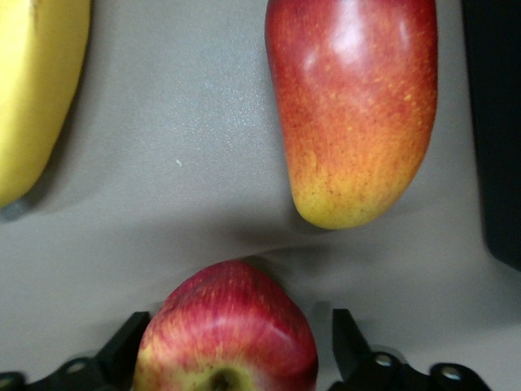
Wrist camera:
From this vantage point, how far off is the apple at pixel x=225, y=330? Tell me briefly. 10.5 centimetres, roughly.
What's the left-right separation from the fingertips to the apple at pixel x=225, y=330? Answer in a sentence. My estimate is 0.2 centimetres left.
